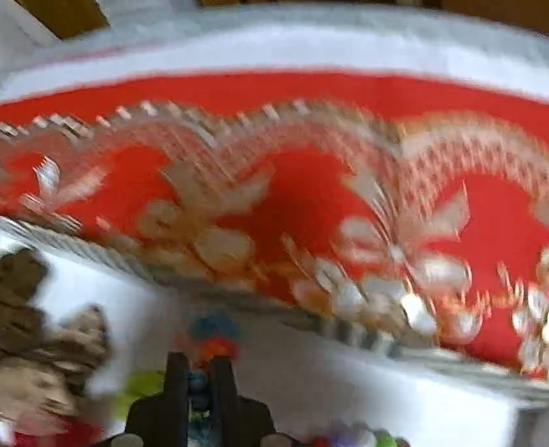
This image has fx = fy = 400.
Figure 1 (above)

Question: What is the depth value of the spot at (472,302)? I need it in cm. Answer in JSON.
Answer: {"result_cm": 16.5}

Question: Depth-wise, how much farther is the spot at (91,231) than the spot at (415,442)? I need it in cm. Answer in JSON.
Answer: {"result_cm": 8.3}

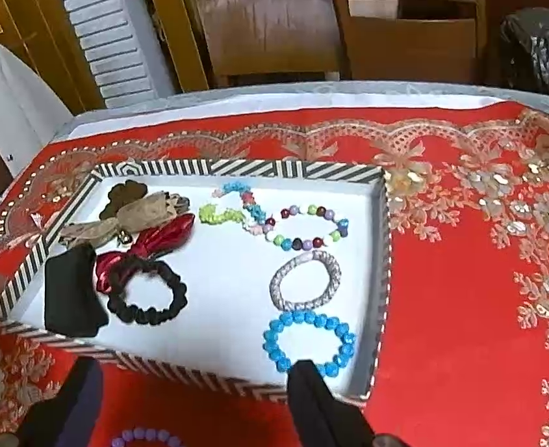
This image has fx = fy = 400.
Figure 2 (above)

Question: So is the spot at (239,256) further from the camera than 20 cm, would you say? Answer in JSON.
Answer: {"result": true}

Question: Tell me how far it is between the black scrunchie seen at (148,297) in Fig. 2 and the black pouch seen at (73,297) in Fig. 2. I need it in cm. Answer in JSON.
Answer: {"result_cm": 6.7}

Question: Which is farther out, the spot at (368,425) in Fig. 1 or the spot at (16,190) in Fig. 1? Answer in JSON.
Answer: {"result": "spot at (16,190) in Fig. 1"}

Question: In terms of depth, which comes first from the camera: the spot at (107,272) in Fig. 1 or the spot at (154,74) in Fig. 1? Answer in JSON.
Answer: {"result": "spot at (107,272) in Fig. 1"}

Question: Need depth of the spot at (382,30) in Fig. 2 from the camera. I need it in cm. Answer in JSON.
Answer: {"result_cm": 83.1}

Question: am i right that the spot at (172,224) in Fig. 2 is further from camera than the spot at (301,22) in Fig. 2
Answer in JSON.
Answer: {"result": false}

